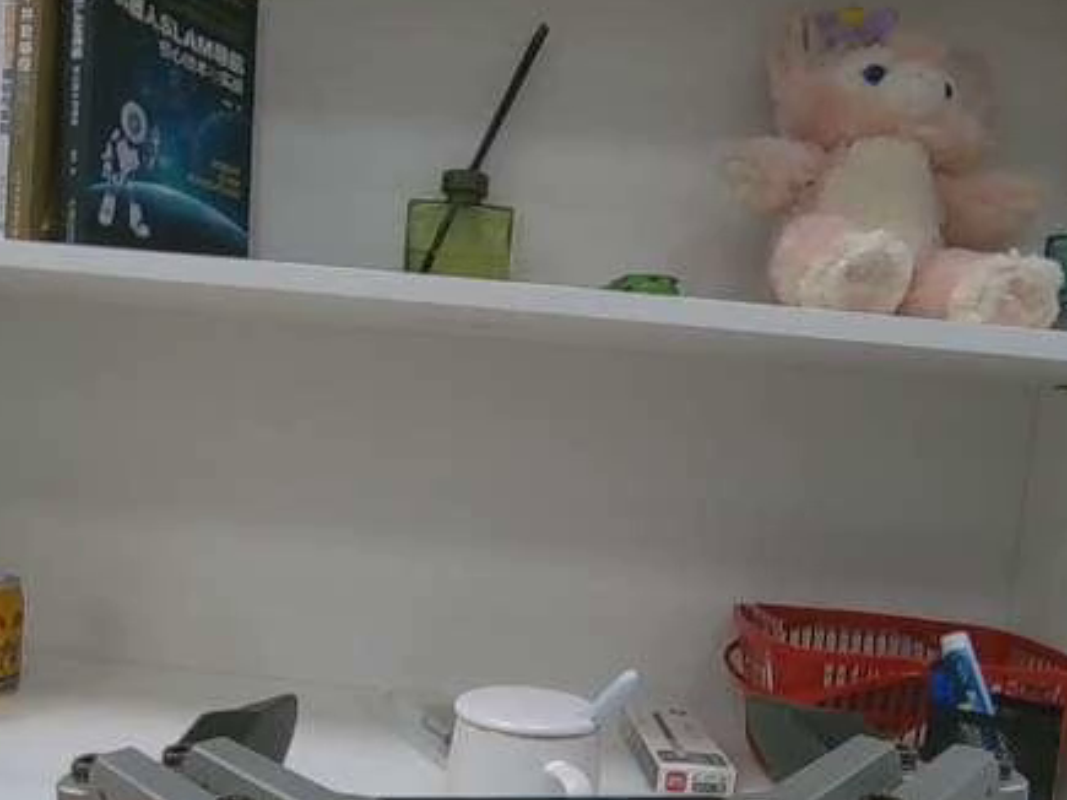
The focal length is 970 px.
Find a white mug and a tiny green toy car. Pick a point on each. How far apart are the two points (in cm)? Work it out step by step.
White mug: at (521, 737), depth ≈ 50.9 cm
Tiny green toy car: at (643, 285), depth ≈ 60.8 cm
Gap across the image ≈ 27.1 cm
Depth gap = 60.8 - 50.9 = 9.9 cm
Straight-line distance = √(gap across the image² + depth gap²) = √(27.1² + 9.9²) = 28.9 cm
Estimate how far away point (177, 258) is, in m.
0.585
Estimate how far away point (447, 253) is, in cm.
79.8
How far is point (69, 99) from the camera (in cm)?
65.9
